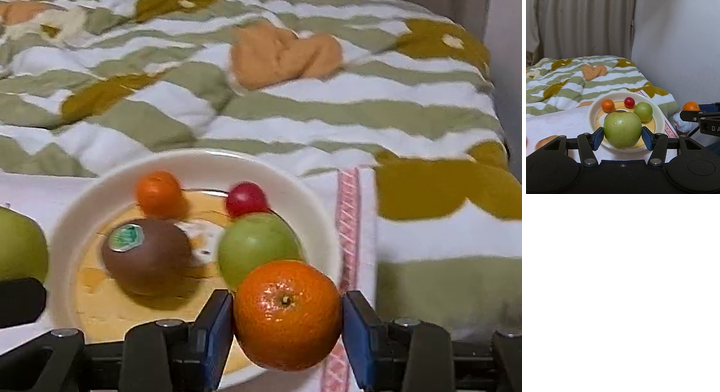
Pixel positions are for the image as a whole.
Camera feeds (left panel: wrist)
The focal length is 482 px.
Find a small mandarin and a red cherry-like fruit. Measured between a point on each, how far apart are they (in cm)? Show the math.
Small mandarin: at (158, 193), depth ≈ 34.1 cm
Red cherry-like fruit: at (245, 197), depth ≈ 34.2 cm
Offset in the image plane ≈ 6.4 cm
Depth offset = 34.2 − 34.1 = 0.1 cm
Total distance = √(offset in the image plane² + depth offset²) = √(6.4² + 0.1²) = 6.4 cm
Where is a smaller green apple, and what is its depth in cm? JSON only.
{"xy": [259, 246], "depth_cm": 28.4}
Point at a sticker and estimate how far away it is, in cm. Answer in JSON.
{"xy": [126, 238], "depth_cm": 28.5}
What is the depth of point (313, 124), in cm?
77.7
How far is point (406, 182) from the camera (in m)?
0.539
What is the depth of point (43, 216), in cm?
36.2
